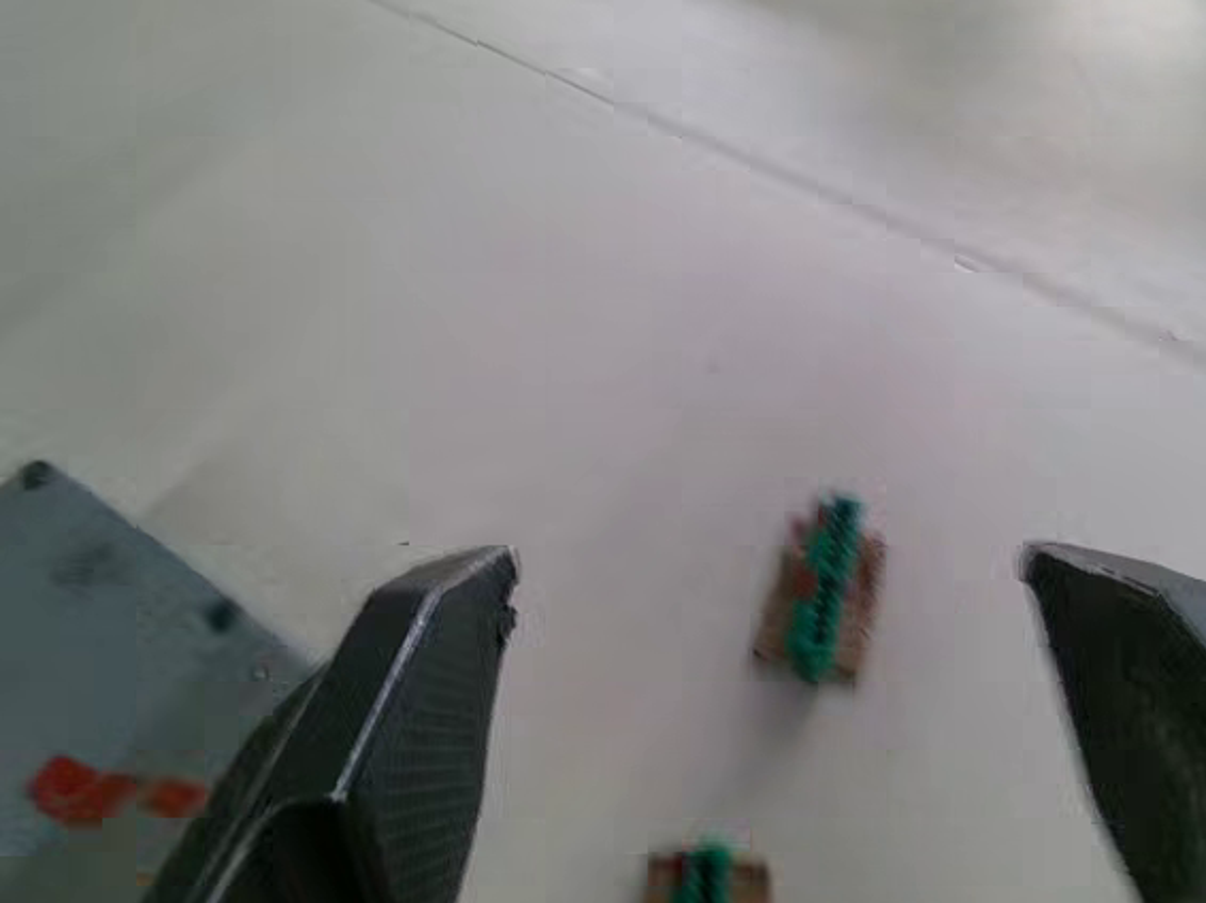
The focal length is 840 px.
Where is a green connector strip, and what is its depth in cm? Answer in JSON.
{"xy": [836, 537], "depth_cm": 20.3}
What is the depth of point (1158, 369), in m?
0.223
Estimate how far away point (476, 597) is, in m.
0.086
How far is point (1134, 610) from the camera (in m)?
0.078
